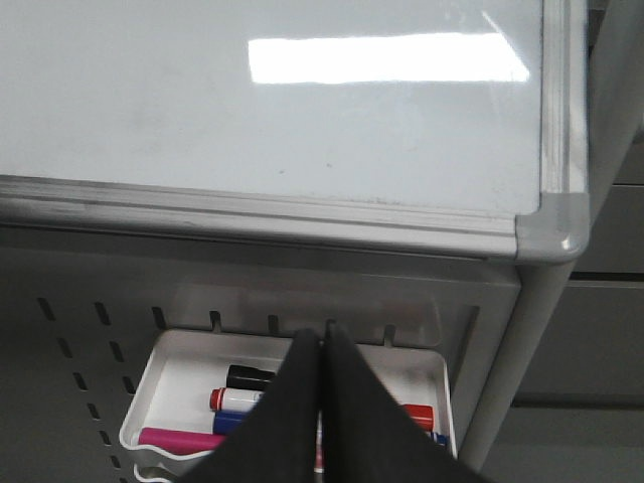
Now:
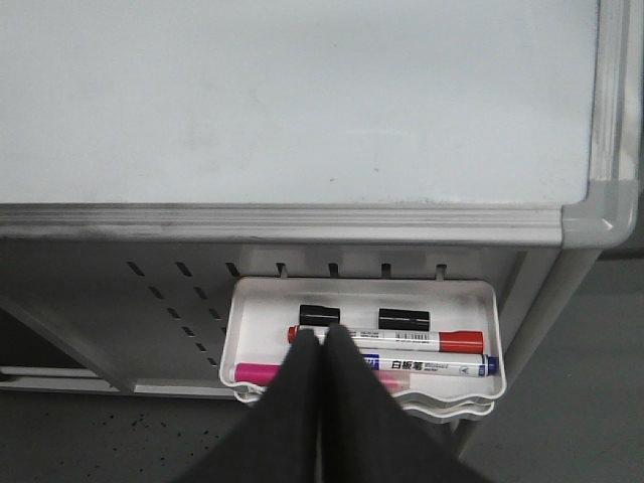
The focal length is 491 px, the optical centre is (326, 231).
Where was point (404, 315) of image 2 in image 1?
hidden
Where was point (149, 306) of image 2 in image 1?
[52, 369]
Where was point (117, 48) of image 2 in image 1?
[79, 27]
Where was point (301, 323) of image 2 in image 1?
[228, 386]
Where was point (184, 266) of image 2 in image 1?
[104, 308]
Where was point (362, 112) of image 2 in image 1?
[320, 109]
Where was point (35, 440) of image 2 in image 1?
out of view
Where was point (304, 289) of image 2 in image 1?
[238, 351]
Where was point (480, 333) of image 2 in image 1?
[430, 408]
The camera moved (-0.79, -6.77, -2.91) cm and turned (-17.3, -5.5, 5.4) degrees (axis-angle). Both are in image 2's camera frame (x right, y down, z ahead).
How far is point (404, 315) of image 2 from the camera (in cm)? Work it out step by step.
Match in image 1: hidden, so can't triangulate
Depth by eye ≈ 38.2 cm
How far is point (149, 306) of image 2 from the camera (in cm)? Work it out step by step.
Match in image 1: (52, 369)
Lens distortion: small
Corrected for the turn = (52, 369) rotated by (17.3, 5.5, -5.4) degrees = (127, 235)
Parallax in y = 235 - 306 = -71 px
Pixels from centre = 235 - 231 = 4 px
Depth = (focal length × move down - pixels from centre × move ahead) / parallax = (491 × (-6.77) - 4 × (-2.91)) / (-71) = (-3324.07 - (-11.64)) / (-71) = -3312.43 / (-71) = 46.7 cm
